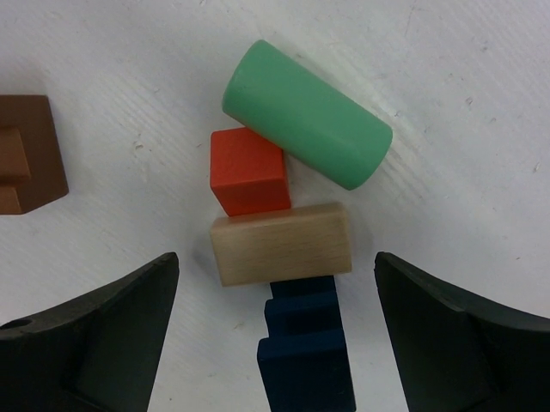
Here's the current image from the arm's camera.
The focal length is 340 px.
**Question:** If this image had been mistakenly mirrored left-to-right, on which side of the brown notched block near <33, 180> would the green cylinder near <273, 94> appear, left or right?
1) left 2) right
**Answer:** 1

**Question:** Swiping the brown notched block near <33, 180> away from the gripper: right or left, from the camera's view?
1) right 2) left
**Answer:** 2

